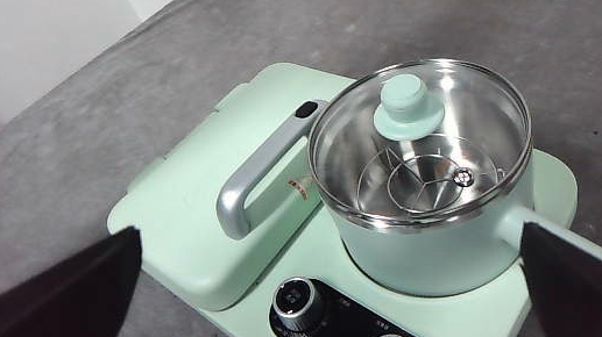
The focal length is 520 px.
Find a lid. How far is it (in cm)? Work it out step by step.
Pixel: (441, 160)
Edge pixels: (311, 164), (529, 120)
Size in pixels = √((529 - 311)² + (164 - 120)²) = 222 px
Real size ≈ 15.3 cm
Depth = focal length × real size / size in pixels = 520 × 15.3 / 222 = 35.8 cm
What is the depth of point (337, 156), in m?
0.398
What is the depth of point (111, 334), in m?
0.109
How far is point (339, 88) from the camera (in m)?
0.518
